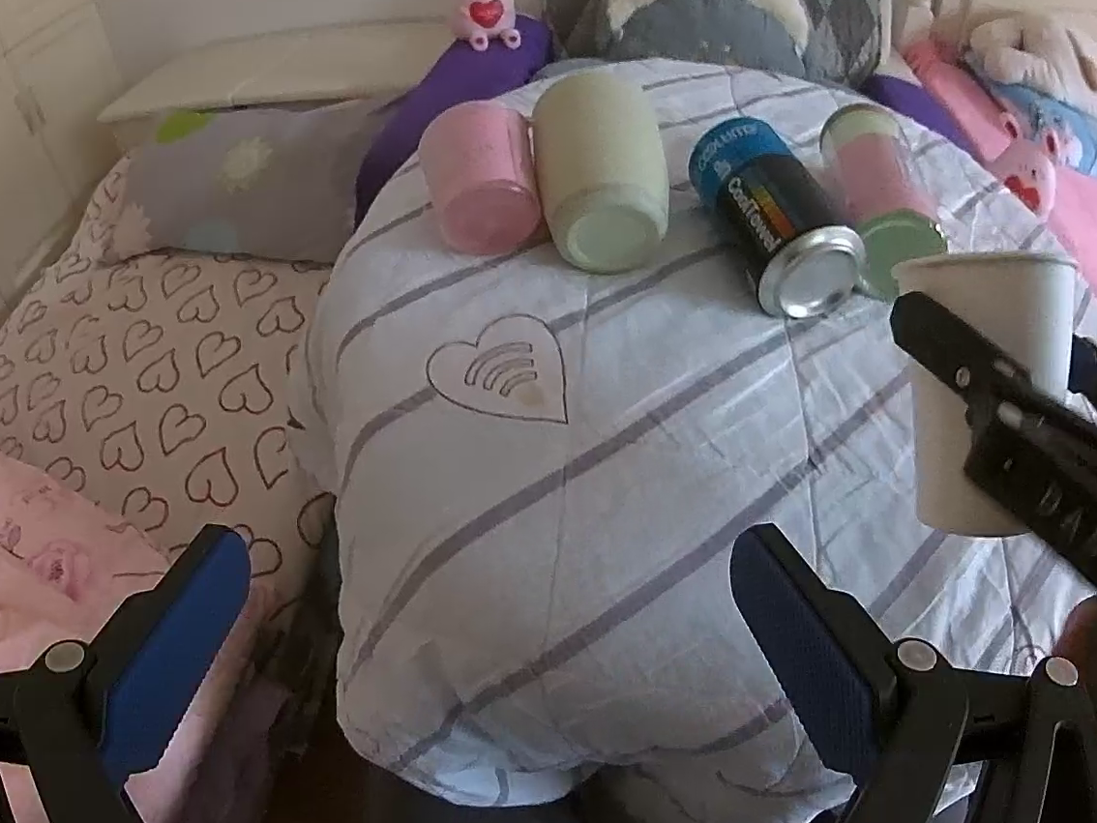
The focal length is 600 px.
1. If you read the image row by row starting at the top edge, which of the white paper cup at pixel <980, 297> or the pink cup at pixel <475, 149> comes up first?
the pink cup
2. A horizontal line sweeps down the photo from the top edge. Which of the white paper cup at pixel <980, 297> or the pink cup at pixel <475, 149> does it touch first?
the pink cup
3. Suppose a depth-based mist overlay is applied to the picture. Which of the pink cup at pixel <475, 149> or the white paper cup at pixel <980, 297> would be hidden more by the mist?
the pink cup
4. Viewed in portrait after an anticlockwise quarter-turn, does the white paper cup at pixel <980, 297> lie toward the bottom or top?
top
5. Two claims: the pink cup at pixel <475, 149> is to the left of the white paper cup at pixel <980, 297>, or the pink cup at pixel <475, 149> is to the right of the white paper cup at pixel <980, 297>, from the camera's view. Which direction appears in the false claim: right or left?
right
